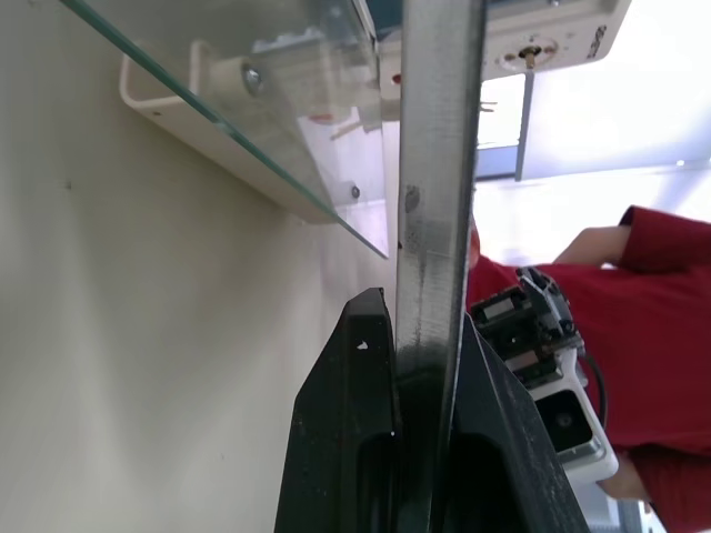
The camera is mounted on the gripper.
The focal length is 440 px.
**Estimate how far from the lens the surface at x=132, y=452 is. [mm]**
It's 120mm away.

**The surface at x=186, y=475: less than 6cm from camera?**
No

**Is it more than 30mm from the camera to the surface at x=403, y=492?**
Yes

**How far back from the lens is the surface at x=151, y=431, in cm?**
Roughly 12.7cm.

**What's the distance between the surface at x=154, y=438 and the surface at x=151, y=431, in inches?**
About 0.1in apart.

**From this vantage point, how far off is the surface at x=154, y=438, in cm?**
12.8cm.

